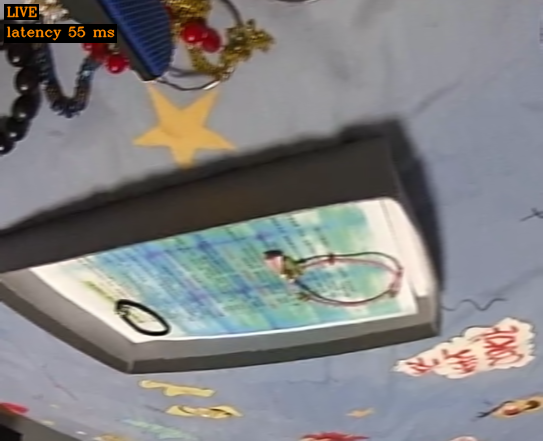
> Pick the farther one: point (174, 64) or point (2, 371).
point (2, 371)
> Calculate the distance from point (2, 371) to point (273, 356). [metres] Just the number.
0.535
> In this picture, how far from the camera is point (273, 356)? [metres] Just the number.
0.386
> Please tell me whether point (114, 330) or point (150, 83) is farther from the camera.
point (114, 330)
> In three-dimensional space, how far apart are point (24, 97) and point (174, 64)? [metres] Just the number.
0.087
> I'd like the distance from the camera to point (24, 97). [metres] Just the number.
0.219
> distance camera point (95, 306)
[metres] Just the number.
0.391
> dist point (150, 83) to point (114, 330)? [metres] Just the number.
0.285
